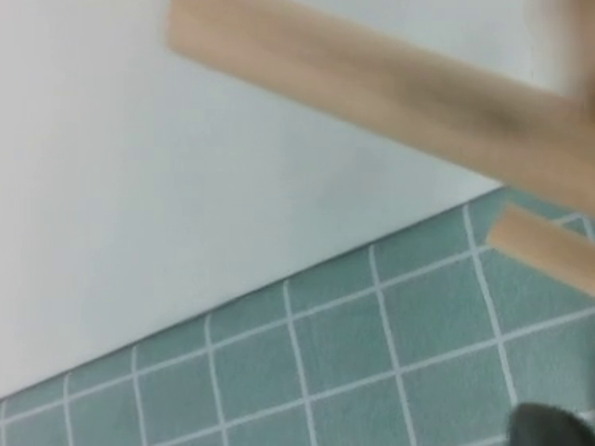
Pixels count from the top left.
[request] Range to the point at (521, 381)?
[reply] 398 mm.
[request] Range to the point at (380, 185)?
[reply] 413 mm.
[request] Range to the point at (478, 188)?
[reply] 430 mm.
[request] Range to the point at (581, 364)?
[reply] 388 mm.
[request] Range to the point at (576, 381)?
[reply] 386 mm.
[request] Range to the point at (450, 223)?
[reply] 440 mm.
[request] Depth to the point at (16, 332), please.
[reply] 483 mm.
